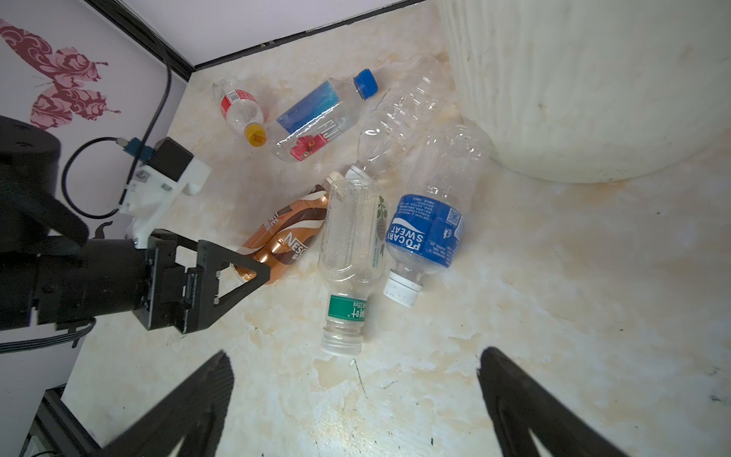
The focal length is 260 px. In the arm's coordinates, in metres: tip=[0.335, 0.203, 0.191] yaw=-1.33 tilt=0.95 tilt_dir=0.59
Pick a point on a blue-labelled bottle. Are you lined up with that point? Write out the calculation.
Blue-labelled bottle: at (427, 222)
Going straight down, the gripper lands at: (438, 348)
Offset right in the picture ≈ 0.013 m (measured parallel to the ground, though from here the point appears left of the landing spot)
Offset up in the picture ≈ 0.095 m
Picture right, in the arm's axes = (cos(yaw), sin(yaw)) = (cos(-1.33), sin(-1.33)) = (0.238, -0.971)
Picture up, in the arm's axes = (-sin(yaw), cos(yaw)) = (0.971, 0.238)
Move = offset right * picture right + offset up * picture up = 0.013 * (0.238, -0.971) + 0.095 * (0.971, 0.238) = (0.095, 0.010) m
Goal = tip + move = (0.335, 0.203) + (0.095, 0.010) = (0.430, 0.213) m
Length of the move = sqrt(0.095^2 + 0.010^2) = 0.096 m
Lined up (within 0.02 m)? 0.096 >= 0.02, so no
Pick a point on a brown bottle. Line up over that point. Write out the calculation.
Brown bottle: at (283, 238)
Going straight down, the gripper lands at: (438, 348)
Offset right in the picture ≈ -0.155 m
Offset up in the picture ≈ 0.107 m
Picture right, in the arm's axes = (cos(yaw), sin(yaw)) = (cos(-1.33), sin(-1.33)) = (0.238, -0.971)
Picture up, in the arm's axes = (-sin(yaw), cos(yaw)) = (0.971, 0.238)
Move = offset right * picture right + offset up * picture up = -0.155 * (0.238, -0.971) + 0.107 * (0.971, 0.238) = (0.067, 0.176) m
Goal = tip + move = (0.335, 0.203) + (0.067, 0.176) = (0.402, 0.379) m
Length of the move = sqrt(0.067^2 + 0.176^2) = 0.188 m
Lined up to begin with (within 0.02 m)? 0.188 >= 0.02, so no
